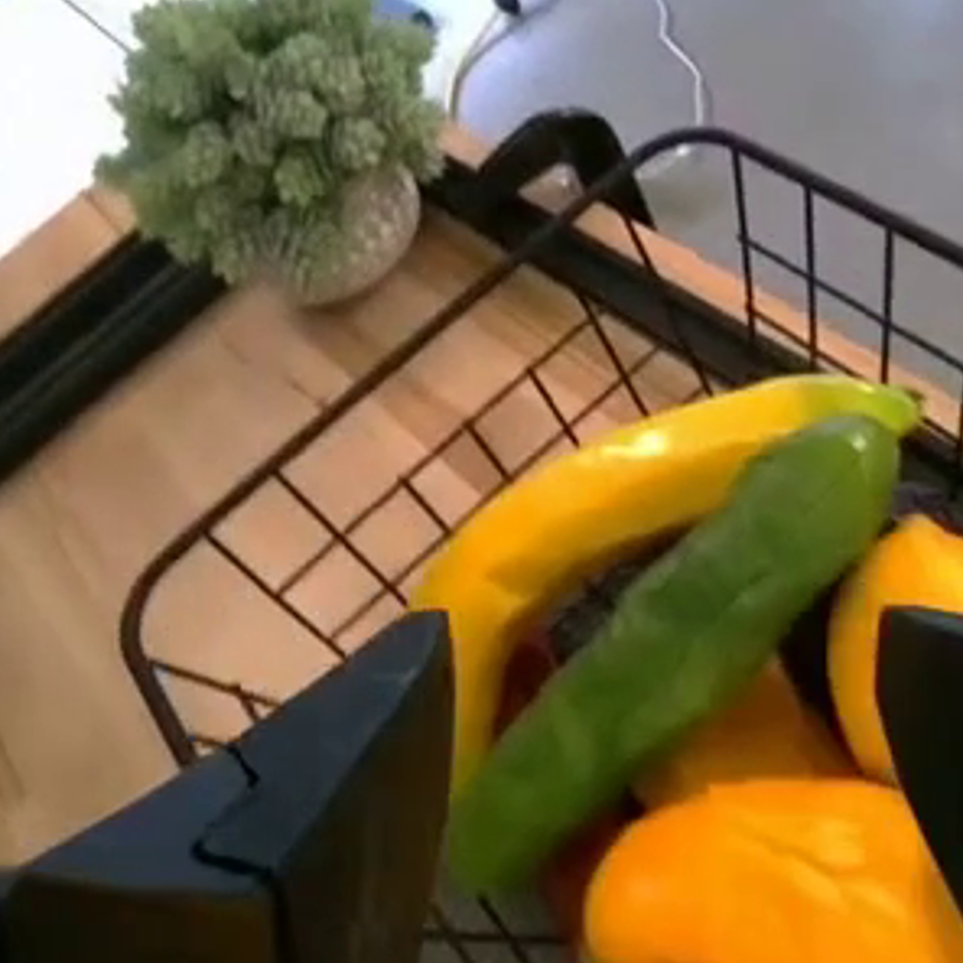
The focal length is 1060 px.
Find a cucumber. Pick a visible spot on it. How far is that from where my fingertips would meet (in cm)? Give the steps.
Where the fingertips would meet: at (678, 650), depth ≈ 10.9 cm
Cucumber: at (707, 610), depth ≈ 25.3 cm
Ahead = object depth − fingertip depth = 25.3 − 10.9 = 14.4 cm
Right of the fingertips ≈ 2.1 cm
Down from the fingertips ≈ 1.5 cm
Straight-line distance = √(ahead² + right² + down²) = √(14.4² + 2.1² + 1.5²) = 14.6 cm
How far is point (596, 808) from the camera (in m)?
0.27
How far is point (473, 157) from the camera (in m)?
0.52
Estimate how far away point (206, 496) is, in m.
0.48
